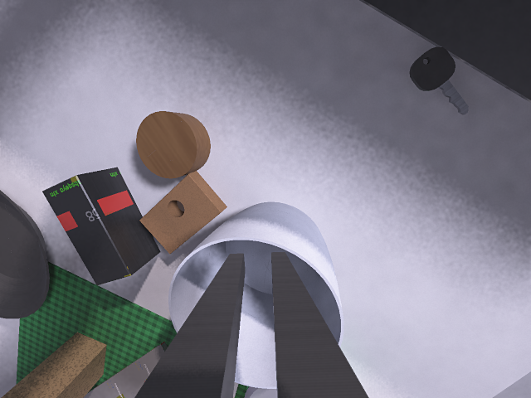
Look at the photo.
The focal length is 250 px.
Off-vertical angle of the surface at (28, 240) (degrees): 90
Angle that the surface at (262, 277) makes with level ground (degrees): 0
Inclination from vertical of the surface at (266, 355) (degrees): 1
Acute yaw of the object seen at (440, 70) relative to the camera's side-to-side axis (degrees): 48
